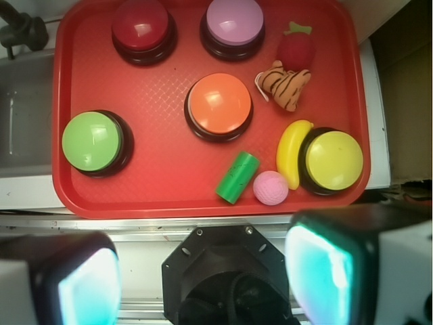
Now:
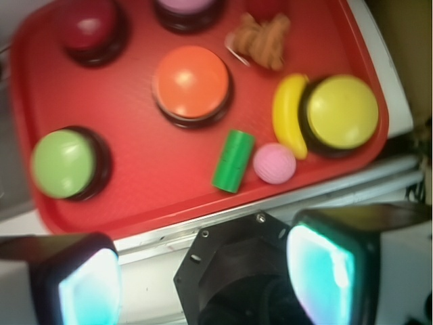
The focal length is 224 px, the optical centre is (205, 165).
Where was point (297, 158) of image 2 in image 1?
[289, 188]
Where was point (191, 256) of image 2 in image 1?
[182, 249]
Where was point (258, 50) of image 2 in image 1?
[279, 92]
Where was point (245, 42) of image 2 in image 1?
[271, 82]
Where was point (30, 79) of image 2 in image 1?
[73, 57]
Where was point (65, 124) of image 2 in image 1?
[98, 107]
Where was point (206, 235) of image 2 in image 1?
[200, 233]
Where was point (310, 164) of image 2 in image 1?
[299, 196]
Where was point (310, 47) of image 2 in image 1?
[321, 100]
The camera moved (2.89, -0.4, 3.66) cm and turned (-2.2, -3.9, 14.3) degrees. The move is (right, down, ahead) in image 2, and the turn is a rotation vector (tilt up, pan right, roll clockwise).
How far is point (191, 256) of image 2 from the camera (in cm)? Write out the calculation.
Same point in image 1: (182, 249)
Lens distortion: small
Corrected for the turn = (182, 249) rotated by (2.2, 3.9, -14.3) degrees = (217, 240)
Parallax in x = 217 - 191 = 26 px
Pixels from centre = 217 - 205 = 12 px
Depth = (focal length * move right - pixels from centre * move ahead) / parallax = (224 * 2.89 - 12 * 3.66) / 26 = (647.36 - 43.92) / 26 = 603.44 / 26 = 23.2 cm
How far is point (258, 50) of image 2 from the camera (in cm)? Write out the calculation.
Same point in image 1: (279, 92)
Lens distortion: small
Corrected for the turn = (279, 92) rotated by (2.2, 3.9, -14.3) degrees = (275, 62)
Parallax in x = 275 - 258 = 17 px
Pixels from centre = 275 - 205 = 70 px
Depth = (focal length * move right - pixels from centre * move ahead) / parallax = (224 * 2.89 - 70 * 3.66) / 17 = (647.36 - 256.2) / 17 = 391.16 / 17 = 23.0 cm
